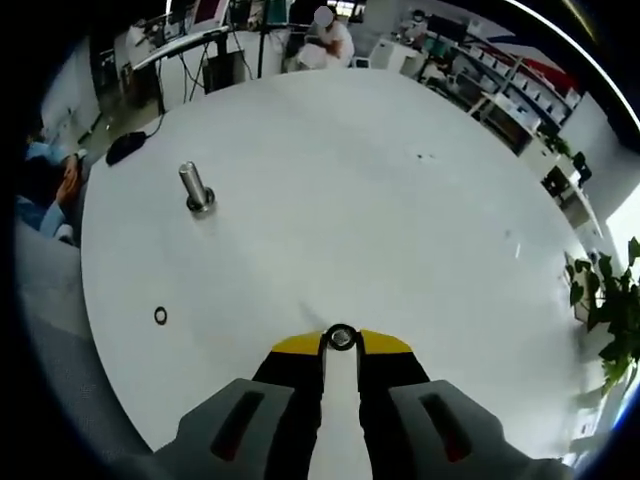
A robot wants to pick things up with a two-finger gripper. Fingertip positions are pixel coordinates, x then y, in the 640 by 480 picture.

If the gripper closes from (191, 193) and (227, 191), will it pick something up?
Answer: No

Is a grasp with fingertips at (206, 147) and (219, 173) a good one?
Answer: No

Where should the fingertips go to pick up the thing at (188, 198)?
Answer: [[175, 196], [215, 180]]

